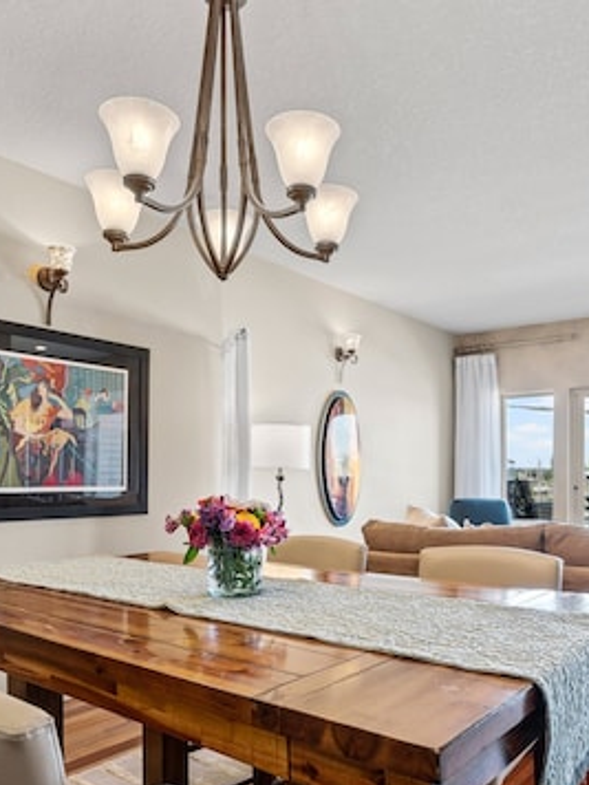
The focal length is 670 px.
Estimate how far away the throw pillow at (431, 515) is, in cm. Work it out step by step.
Edge pixels: (404, 512), (459, 527)
Physical span ≈ 38.2 cm
Span in pixels = √((459 - 404)² + (527 - 512)²) = 57 px
Depth = focal length × physical span / span in pixels = 670 × 38.2 / 57 = 449.0 cm
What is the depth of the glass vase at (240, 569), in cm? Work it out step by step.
Edge pixels: (207, 571), (263, 571)
Physical span ≈ 14.0 cm
Span in pixels = 263 - 207 = 56 px
Depth = focal length × physical span / span in pixels = 670 × 14.0 / 56 = 167.5 cm
